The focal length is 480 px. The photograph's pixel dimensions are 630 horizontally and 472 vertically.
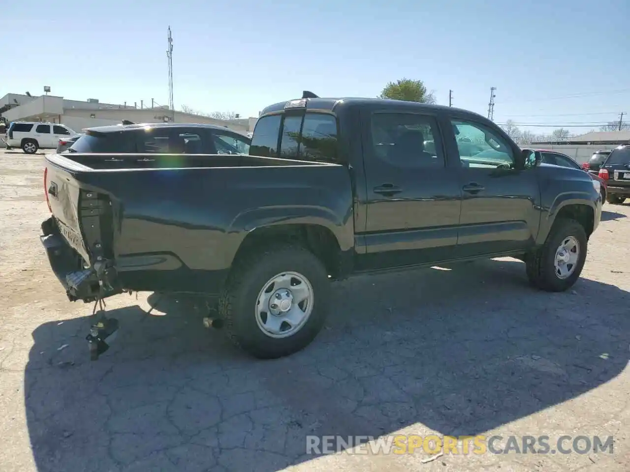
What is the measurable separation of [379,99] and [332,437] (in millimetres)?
2920

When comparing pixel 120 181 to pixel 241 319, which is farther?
pixel 241 319

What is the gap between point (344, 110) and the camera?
4.12 meters

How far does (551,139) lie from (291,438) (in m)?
84.6

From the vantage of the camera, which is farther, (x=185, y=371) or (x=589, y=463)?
(x=185, y=371)

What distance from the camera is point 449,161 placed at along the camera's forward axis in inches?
181

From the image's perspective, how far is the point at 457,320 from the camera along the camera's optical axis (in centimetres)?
473

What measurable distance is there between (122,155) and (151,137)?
11.5 feet

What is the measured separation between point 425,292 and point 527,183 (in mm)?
1643

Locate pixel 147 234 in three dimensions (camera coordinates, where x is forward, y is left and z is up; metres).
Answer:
(3.06, 1.06, 0.01)

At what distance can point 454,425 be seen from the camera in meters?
2.97

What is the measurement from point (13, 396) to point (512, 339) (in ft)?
12.8

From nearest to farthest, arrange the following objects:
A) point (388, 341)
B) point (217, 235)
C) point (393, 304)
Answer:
point (217, 235) → point (388, 341) → point (393, 304)

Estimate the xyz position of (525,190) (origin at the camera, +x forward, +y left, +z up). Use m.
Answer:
(5.16, -2.26, 0.49)

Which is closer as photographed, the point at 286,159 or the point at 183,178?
the point at 183,178

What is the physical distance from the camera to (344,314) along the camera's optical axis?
15.8 ft

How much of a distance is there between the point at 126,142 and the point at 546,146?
55599 millimetres

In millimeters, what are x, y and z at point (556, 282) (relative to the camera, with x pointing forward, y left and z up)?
(5629, -2830, -550)

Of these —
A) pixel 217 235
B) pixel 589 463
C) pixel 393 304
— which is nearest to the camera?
pixel 589 463

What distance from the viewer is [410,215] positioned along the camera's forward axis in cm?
430

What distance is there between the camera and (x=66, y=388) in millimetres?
3242

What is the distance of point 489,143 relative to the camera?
5.11 metres

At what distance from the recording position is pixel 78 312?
15.0ft
